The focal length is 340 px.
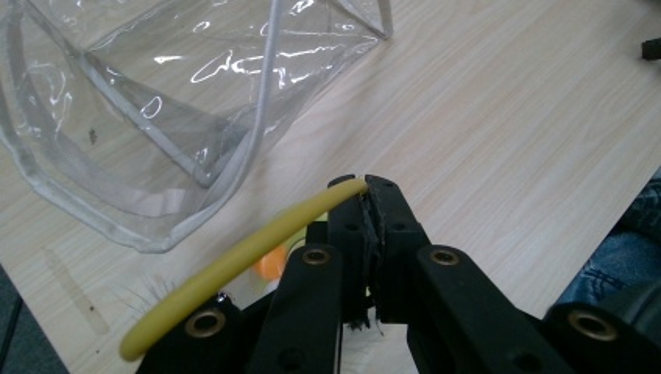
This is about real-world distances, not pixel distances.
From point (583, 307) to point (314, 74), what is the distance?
1.035 feet

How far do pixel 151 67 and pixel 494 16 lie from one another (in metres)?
0.37

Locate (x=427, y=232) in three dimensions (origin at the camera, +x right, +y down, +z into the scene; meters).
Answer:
(0.086, 0.040, 0.292)

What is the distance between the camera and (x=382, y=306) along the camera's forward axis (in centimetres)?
8.2

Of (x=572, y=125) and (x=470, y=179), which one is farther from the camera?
(x=572, y=125)

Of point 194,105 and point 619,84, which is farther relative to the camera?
point 619,84

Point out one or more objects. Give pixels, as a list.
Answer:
- clear bag [156,100]

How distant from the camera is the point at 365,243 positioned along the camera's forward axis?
0.09 m

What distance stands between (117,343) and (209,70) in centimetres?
25.3

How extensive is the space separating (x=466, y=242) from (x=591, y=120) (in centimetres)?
19.2

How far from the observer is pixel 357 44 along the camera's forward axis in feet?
1.16

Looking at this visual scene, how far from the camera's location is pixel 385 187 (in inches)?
4.54

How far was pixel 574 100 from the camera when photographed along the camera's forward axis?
346 mm

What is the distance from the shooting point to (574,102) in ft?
1.13

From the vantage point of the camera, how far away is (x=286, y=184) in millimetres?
301

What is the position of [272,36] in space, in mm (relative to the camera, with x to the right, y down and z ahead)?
(-29, -77, 172)

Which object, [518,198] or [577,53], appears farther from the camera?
[577,53]

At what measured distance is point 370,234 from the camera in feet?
0.30
